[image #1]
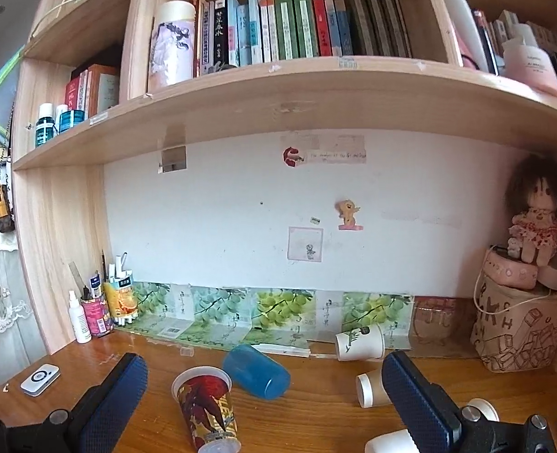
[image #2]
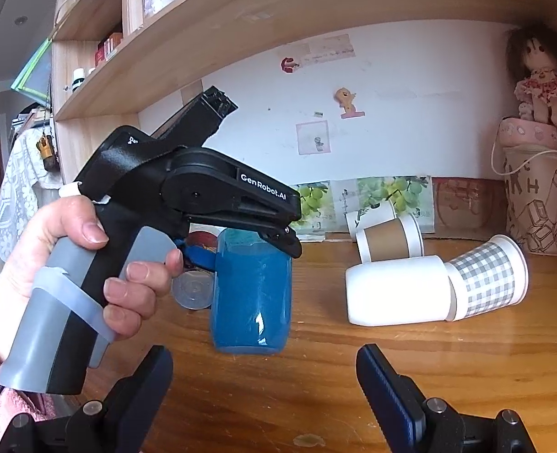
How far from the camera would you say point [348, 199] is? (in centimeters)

Around 58.5 centimetres

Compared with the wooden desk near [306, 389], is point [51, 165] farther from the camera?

Yes

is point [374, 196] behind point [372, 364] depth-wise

Yes

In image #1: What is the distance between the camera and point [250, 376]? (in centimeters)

Around 38.5 centimetres

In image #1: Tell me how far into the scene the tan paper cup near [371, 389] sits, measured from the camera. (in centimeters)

Around 33.7 centimetres

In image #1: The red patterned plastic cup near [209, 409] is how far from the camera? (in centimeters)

Around 28.3 centimetres

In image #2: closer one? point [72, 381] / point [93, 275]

Point [72, 381]

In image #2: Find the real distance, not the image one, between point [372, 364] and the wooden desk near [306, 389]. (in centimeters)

Around 11.3 centimetres

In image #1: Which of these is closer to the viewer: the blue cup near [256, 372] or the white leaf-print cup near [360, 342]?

The blue cup

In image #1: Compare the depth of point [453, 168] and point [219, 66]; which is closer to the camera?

Point [219, 66]

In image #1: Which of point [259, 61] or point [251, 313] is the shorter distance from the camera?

Point [259, 61]

